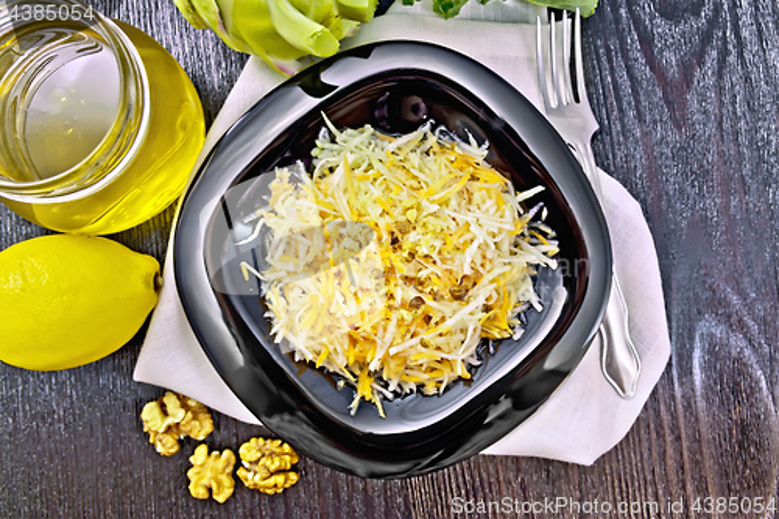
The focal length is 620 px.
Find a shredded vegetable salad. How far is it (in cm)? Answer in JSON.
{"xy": [398, 259], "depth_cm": 28.5}
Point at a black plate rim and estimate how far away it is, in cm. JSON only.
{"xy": [226, 337], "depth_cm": 28.9}
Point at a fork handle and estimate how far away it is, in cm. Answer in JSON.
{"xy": [616, 314], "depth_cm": 32.6}
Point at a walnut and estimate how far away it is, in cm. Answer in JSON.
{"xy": [175, 421], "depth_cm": 33.4}
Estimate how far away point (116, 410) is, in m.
0.347
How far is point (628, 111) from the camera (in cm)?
34.5
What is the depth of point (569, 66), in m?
0.327
